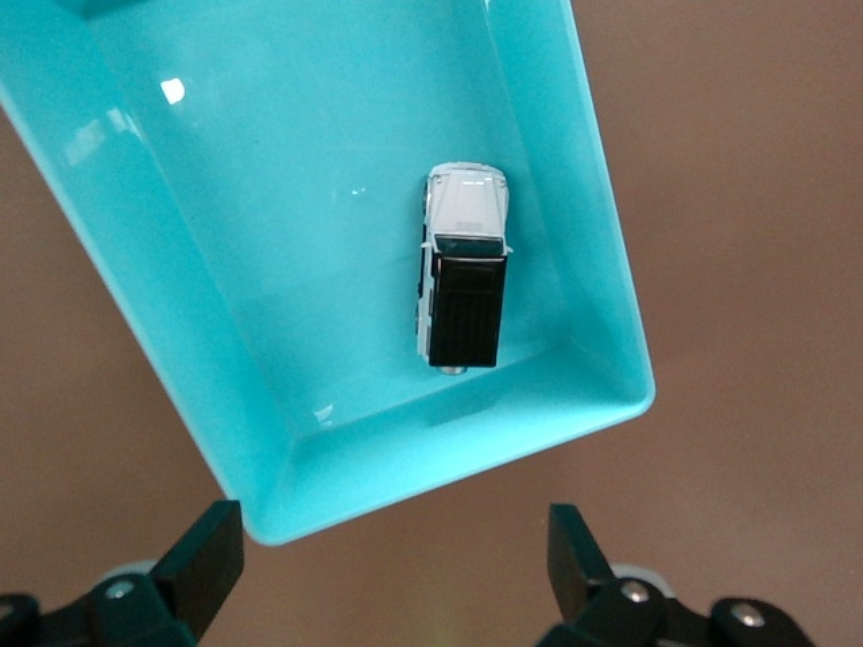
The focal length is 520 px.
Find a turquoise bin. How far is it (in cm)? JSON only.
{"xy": [235, 151], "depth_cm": 31.8}
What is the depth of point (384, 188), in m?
0.337
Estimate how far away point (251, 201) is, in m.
0.328
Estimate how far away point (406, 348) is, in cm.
37.1
